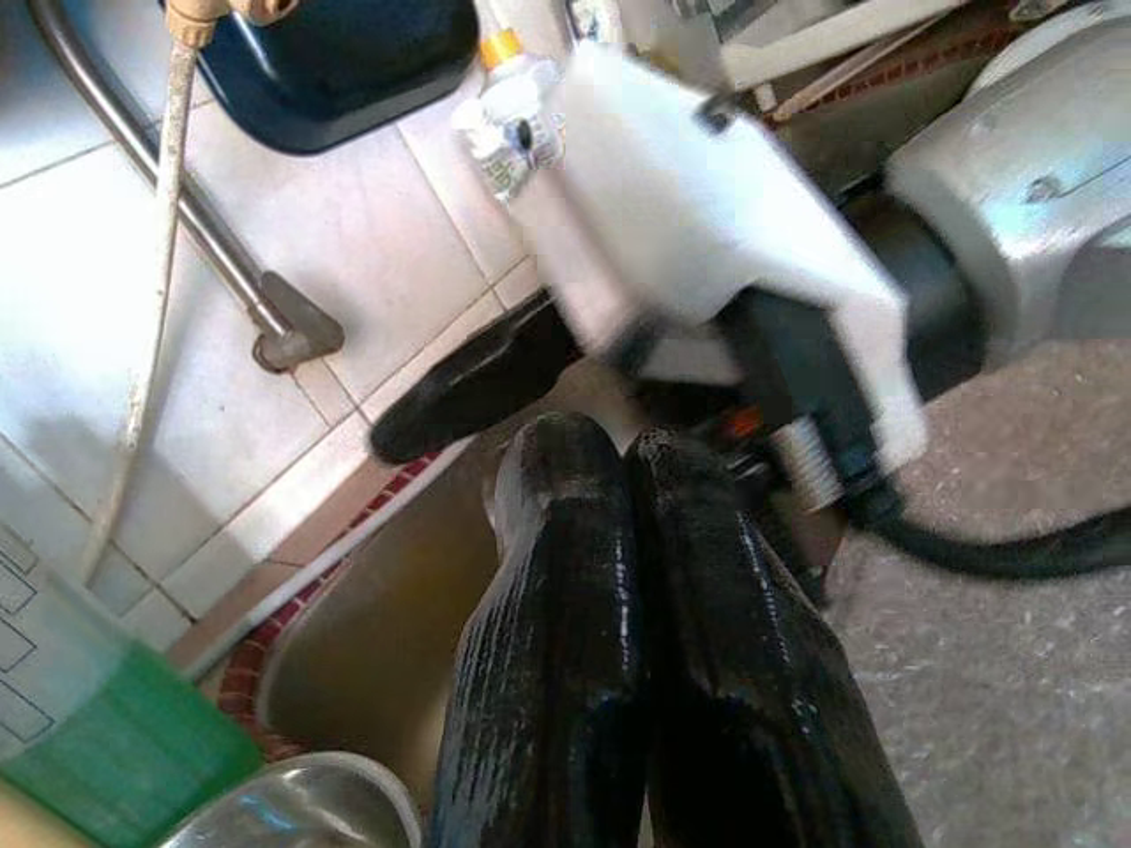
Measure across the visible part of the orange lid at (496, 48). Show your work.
Physical size ~ 3.9 cm
Endpoints: (480, 57), (518, 38)
Size in pixels = sqrt((518 - 480)**2 + (57 - 38)**2) = 42 px
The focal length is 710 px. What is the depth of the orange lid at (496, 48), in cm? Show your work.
Depth = focal length * physical size / size in pixels = 710 * 3.9 / 42 = 65.9 cm
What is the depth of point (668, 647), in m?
0.06
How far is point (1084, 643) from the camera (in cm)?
19.8
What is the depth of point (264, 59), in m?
0.48
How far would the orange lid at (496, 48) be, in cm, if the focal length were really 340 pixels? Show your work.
Depth = focal length * physical size / size in pixels = 340 * 3.9 / 42 = 31.6 cm
